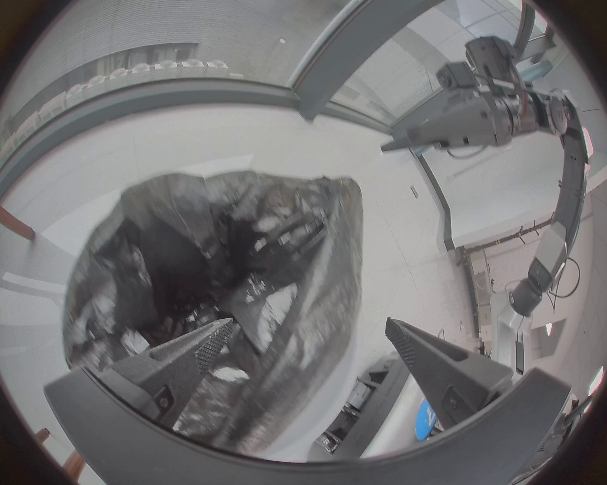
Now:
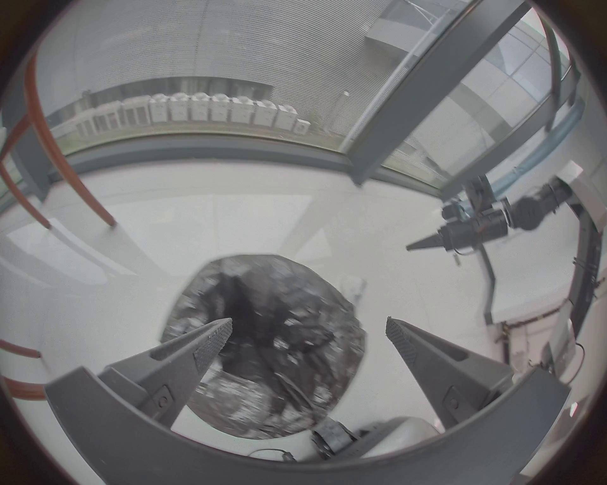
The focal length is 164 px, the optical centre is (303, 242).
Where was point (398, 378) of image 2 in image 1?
[388, 310]
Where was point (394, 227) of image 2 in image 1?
[352, 161]
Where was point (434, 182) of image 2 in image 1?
[384, 120]
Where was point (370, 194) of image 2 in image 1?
[322, 128]
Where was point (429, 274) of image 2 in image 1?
[393, 206]
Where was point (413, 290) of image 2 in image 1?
[382, 223]
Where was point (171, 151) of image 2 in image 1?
[84, 120]
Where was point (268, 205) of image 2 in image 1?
[208, 149]
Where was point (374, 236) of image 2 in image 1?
[334, 171]
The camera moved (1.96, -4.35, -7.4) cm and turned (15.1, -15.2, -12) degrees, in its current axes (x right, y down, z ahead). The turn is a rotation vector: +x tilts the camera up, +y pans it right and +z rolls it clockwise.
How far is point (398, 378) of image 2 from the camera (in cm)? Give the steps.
Match in image 1: (388, 310)
Lens distortion: too large to triangulate
Estimated depth ≈ 43.0 cm
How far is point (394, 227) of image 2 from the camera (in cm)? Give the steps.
Match in image 1: (352, 161)
Lens distortion: too large to triangulate
Estimated depth ≈ 77.0 cm
